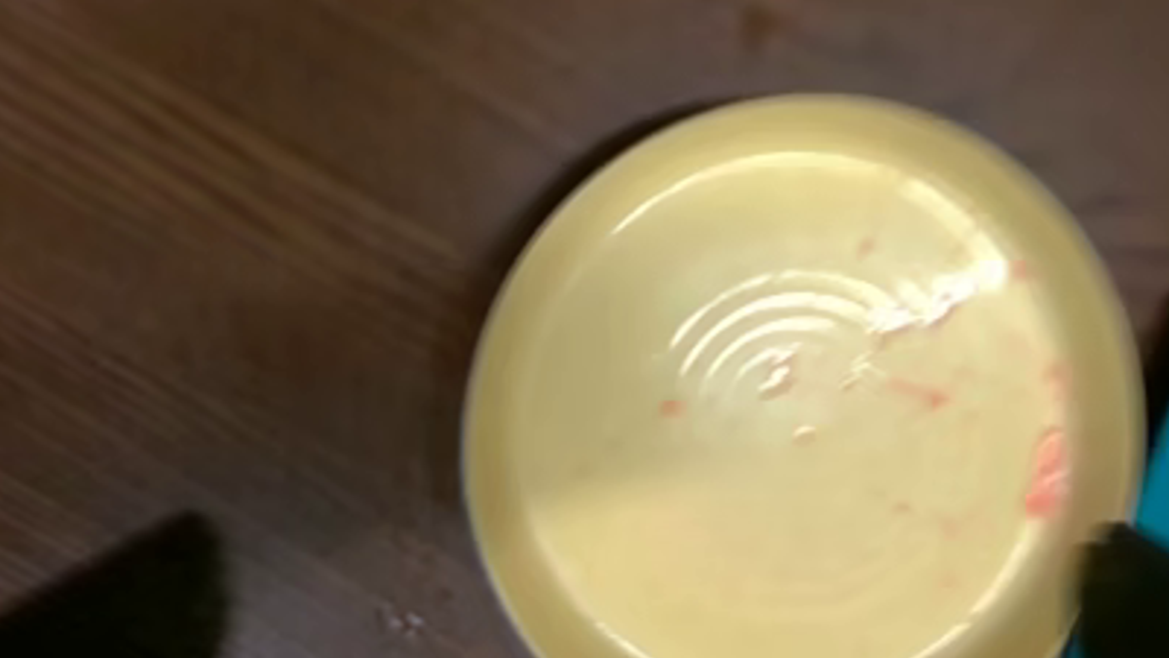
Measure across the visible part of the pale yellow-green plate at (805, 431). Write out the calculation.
Real size ≈ 18.9 cm
Opposite edges: (466, 424), (1141, 424)
Apparent size = 1141 - 466 = 675 px
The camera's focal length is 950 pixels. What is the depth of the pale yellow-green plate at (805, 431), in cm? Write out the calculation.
Distance = focal length * real size / apparent size = 950 * 18.9 / 675 = 26.6 cm
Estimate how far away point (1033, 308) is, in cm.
27.3
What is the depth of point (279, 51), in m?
0.264
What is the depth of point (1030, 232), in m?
0.266
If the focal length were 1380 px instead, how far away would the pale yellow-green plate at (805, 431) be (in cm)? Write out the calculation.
Distance = focal length * real size / apparent size = 1380 * 18.9 / 675 = 38.6 cm
